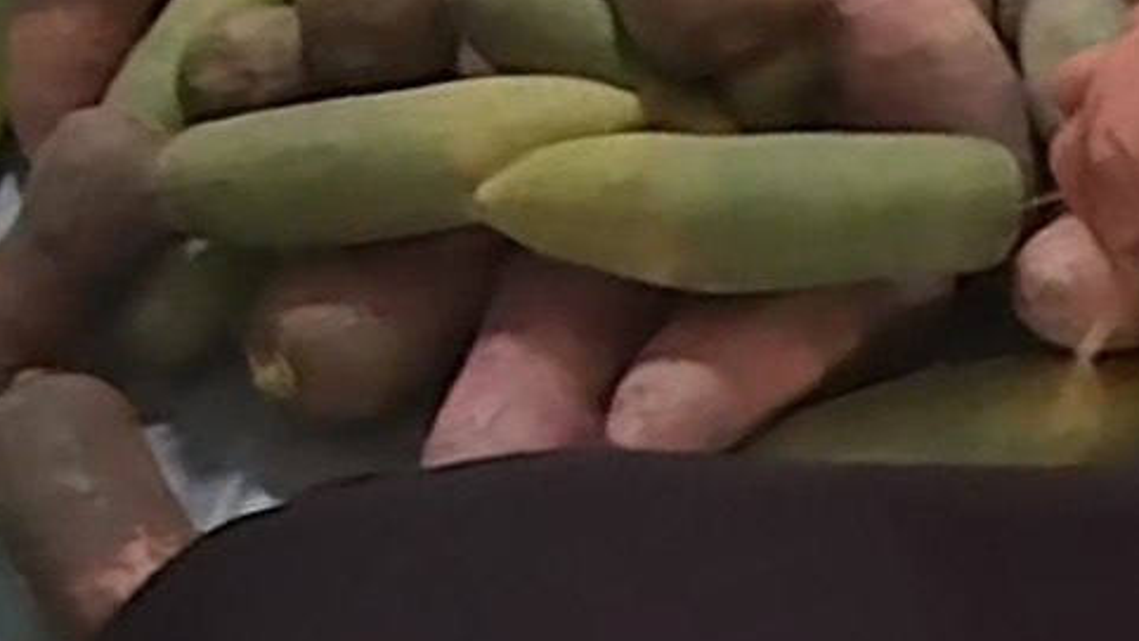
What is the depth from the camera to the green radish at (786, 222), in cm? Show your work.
Edge pixels: (476, 211), (1026, 211)
Actual size across the view ≈ 20.8 cm
Size in pixels = 1026 − 476 = 550 px
Focal length ≈ 1890 px
Distance = focal length × actual size / size in pixels = 1890 × 20.8 / 550 = 71.5 cm
